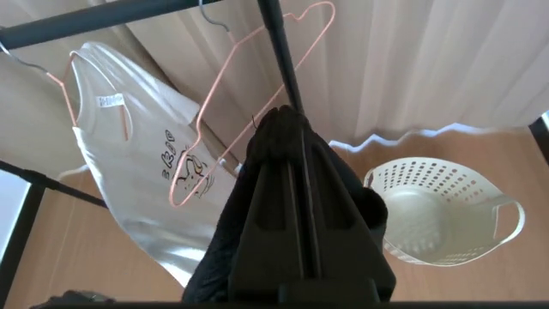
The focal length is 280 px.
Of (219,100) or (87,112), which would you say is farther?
(219,100)

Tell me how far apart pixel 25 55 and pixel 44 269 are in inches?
53.10

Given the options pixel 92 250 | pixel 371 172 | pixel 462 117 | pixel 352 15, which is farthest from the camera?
pixel 92 250

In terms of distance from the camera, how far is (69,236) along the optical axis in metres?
1.651

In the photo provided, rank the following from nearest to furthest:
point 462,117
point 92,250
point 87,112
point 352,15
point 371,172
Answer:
point 87,112 → point 352,15 → point 371,172 → point 462,117 → point 92,250

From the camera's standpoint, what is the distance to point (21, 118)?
1.136 m

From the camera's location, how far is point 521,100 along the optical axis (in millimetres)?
1135

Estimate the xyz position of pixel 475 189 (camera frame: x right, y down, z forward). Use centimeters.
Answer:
(73.0, 12.2, 100.3)

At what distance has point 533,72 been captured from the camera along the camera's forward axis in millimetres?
980

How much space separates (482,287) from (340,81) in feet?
3.226

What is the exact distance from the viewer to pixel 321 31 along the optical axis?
826mm

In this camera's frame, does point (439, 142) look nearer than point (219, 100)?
No

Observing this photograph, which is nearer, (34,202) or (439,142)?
(439,142)

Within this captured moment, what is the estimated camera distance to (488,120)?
4.178 ft

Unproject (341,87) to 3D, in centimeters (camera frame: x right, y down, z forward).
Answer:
(25.6, -25.7, 105.8)

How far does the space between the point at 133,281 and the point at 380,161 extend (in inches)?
55.60

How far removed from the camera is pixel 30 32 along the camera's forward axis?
310 millimetres

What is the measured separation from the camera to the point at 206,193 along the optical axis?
2.517 ft

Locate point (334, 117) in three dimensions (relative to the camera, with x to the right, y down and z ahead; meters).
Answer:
(0.268, -0.173, 1.256)

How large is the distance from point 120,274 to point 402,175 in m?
1.491

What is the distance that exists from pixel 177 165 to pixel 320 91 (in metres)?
0.641

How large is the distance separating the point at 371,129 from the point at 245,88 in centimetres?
65.7

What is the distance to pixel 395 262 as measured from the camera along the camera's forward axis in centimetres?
119.1
